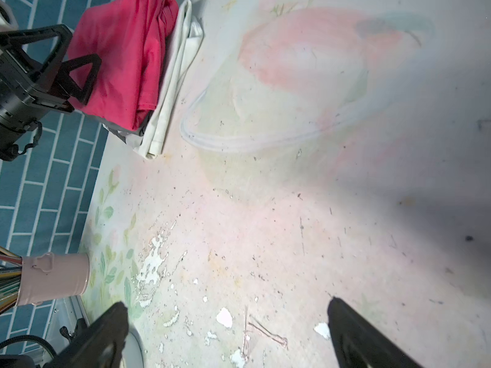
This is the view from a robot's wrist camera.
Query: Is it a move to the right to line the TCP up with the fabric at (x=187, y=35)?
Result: no
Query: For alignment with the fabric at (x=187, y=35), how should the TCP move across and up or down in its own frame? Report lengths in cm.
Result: left by 5.0 cm; up by 14.5 cm
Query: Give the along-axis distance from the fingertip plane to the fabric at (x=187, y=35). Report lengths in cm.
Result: 32.0 cm
